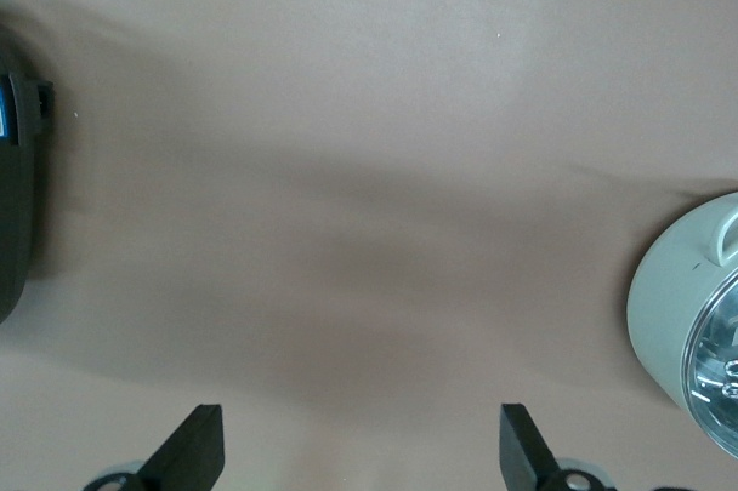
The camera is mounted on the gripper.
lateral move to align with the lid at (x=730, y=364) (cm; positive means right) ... 33
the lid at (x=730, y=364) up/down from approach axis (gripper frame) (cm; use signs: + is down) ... 8
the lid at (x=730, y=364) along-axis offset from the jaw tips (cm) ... 27
